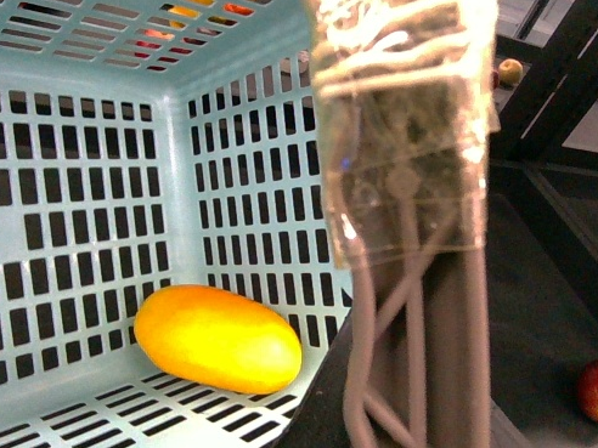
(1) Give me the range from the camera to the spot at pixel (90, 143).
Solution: 33.9 centimetres.
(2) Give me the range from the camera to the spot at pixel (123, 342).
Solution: 33.9 centimetres.
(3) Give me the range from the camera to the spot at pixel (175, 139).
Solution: 36.3 centimetres.
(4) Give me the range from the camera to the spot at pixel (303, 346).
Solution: 31.4 centimetres.
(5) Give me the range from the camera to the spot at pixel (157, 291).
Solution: 33.2 centimetres.
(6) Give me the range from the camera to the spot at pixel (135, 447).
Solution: 25.2 centimetres.
